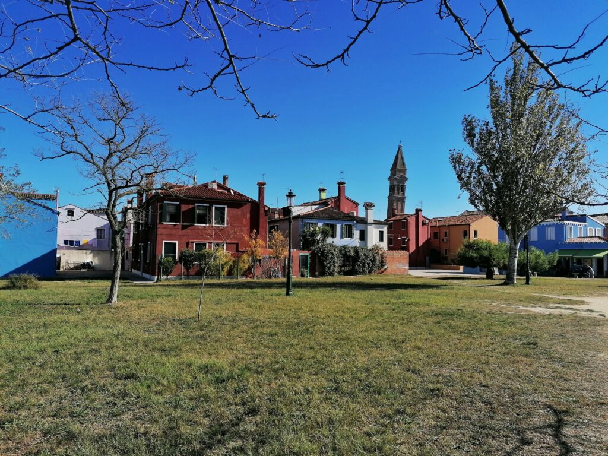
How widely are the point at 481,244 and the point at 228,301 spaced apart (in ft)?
85.8

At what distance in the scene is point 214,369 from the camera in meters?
5.76

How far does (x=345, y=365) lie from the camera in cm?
598

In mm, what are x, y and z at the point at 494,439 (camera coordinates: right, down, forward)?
(1758, 1949, 3604)

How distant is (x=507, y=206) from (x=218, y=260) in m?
19.1

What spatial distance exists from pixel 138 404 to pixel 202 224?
83.7 ft

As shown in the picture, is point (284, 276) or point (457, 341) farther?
point (284, 276)

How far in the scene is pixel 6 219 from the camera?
21.2 meters

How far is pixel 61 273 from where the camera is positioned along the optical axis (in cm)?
3281

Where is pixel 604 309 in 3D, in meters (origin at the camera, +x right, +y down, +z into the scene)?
(10.56, 2.85, 13.74)

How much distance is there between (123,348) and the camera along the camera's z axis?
7129 millimetres

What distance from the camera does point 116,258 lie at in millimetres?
14008

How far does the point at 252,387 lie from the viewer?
16.3 ft

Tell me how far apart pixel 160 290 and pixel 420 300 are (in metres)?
12.5

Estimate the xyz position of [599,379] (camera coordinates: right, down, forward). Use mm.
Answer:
(4149, 2118, 5484)

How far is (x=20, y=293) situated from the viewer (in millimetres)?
16953

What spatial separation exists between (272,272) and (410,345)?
2425cm

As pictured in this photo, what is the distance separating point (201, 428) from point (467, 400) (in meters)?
3.01

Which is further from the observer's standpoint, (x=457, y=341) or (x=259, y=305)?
(x=259, y=305)

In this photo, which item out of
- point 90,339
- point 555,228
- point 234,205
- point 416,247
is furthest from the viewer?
point 416,247

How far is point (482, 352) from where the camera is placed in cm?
689

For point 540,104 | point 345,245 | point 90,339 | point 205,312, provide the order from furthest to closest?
point 345,245 > point 540,104 > point 205,312 > point 90,339

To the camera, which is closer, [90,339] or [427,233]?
[90,339]
